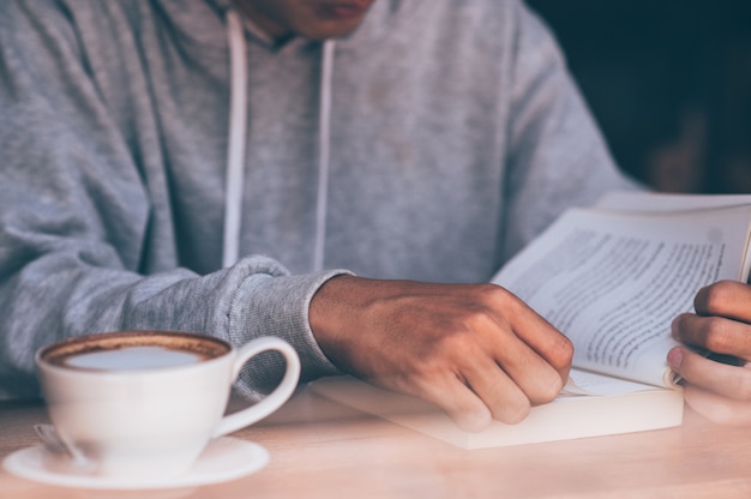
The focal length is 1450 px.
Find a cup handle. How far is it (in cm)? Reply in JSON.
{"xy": [269, 398], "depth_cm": 70.8}
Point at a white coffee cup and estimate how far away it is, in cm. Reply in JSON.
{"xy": [150, 396], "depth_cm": 64.5}
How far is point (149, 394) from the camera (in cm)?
64.4
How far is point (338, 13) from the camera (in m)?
1.038
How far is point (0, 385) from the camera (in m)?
0.970
